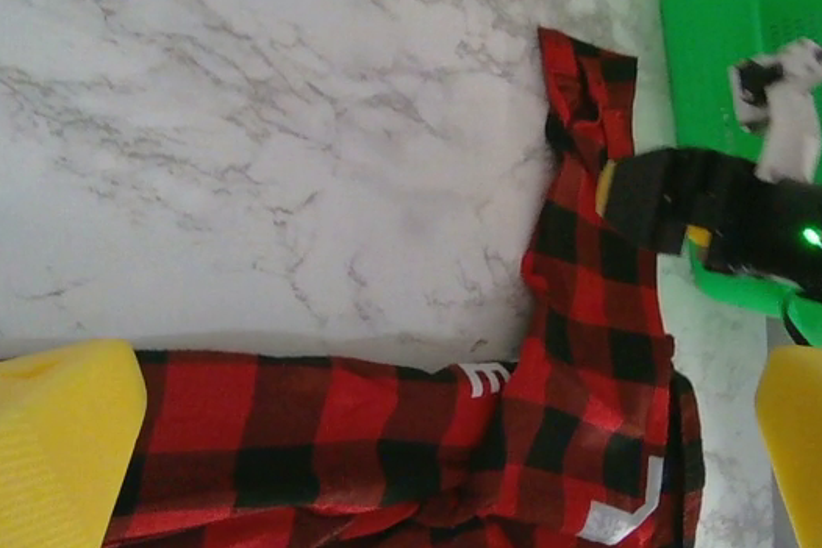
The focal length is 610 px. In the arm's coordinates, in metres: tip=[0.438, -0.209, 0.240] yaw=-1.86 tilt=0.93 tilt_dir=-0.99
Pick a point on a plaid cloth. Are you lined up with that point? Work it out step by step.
Plaid cloth: at (561, 455)
Spot straight below the gripper: (115, 308)
Gap right in the picture ≈ 0.251 m
Gap up in the picture ≈ -0.095 m
Picture right, in the arm's axes = (cos(yaw), sin(yaw)) = (cos(-1.86), sin(-1.86)) = (-0.285, -0.958)
Picture up, in the arm's axes = (-sin(yaw), cos(yaw)) = (0.958, -0.285)
Move = gap right × picture right + gap up × picture up = 0.251 × (-0.285, -0.958) + (-0.095) × (0.958, -0.285) = (-0.163, -0.213) m
New position = tip + move = (0.438, -0.209) + (-0.163, -0.213) = (0.275, -0.422) m
Length of the move = √((-0.163)² + (-0.213)²) = 0.268 m
Lined up (within 0.02 m)? 0.268 ≥ 0.02, so no
